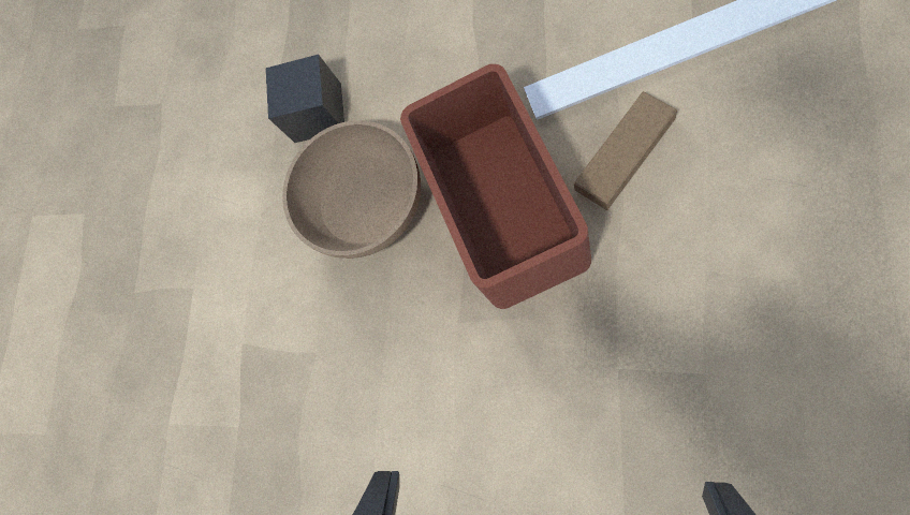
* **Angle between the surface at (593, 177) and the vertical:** 90 deg
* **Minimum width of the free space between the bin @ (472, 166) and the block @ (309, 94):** 6 cm
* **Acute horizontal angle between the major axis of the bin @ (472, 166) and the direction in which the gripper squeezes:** 65 deg
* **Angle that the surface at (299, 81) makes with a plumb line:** 90 deg
